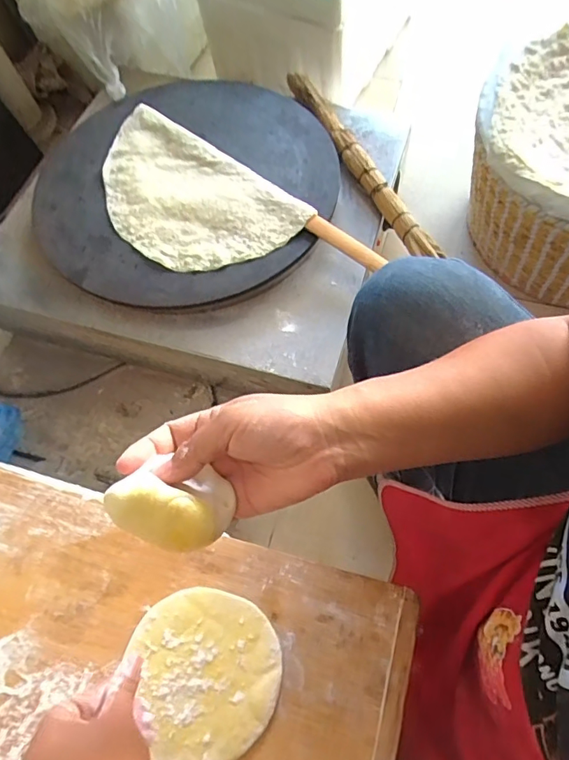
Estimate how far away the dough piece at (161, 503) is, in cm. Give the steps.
Endpoints: (102, 502), (236, 502)
Actual size ~ 8.7 cm
Size in the image = 236 - 102 = 134 px
Focal length ~ 480 px
Depth = focal length * actual size / size in the image = 480 * 8.7 / 134 = 31.2 cm
